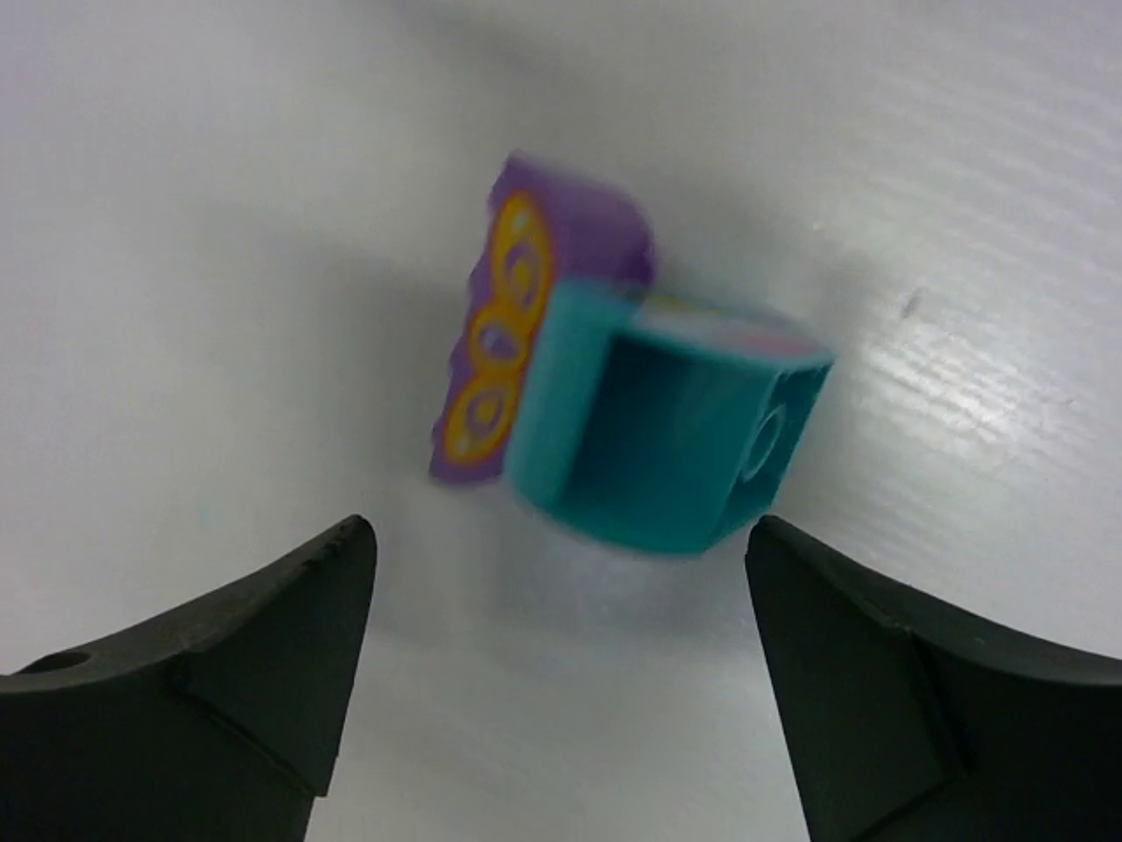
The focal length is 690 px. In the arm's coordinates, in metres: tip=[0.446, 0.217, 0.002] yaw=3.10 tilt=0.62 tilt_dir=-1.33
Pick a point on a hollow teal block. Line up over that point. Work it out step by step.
Hollow teal block: pixel (675, 430)
Spot straight below the gripper: (575, 506)
Error right in the image ≈ 0.026 m
Error up in the image ≈ 0.034 m
Image right, in the arm's axes = (cos(yaw), sin(yaw)) = (cos(3.10), sin(3.10)) = (-0.999, 0.042)
Image up, in the arm's axes = (-sin(yaw), cos(yaw)) = (-0.042, -0.999)
Move = error right * image right + error up * image up = 0.026 * (-0.999, 0.042) + 0.034 * (-0.042, -0.999) = (-0.027, -0.033) m
Target = tip + move = (0.446, 0.217) + (-0.027, -0.033) = (0.419, 0.184) m
Length of the move = sqrt((-0.027)^2 + (-0.033)^2) = 0.043 m
Lined up before the move (within 0.02 m)? 0.043 >= 0.02, so no
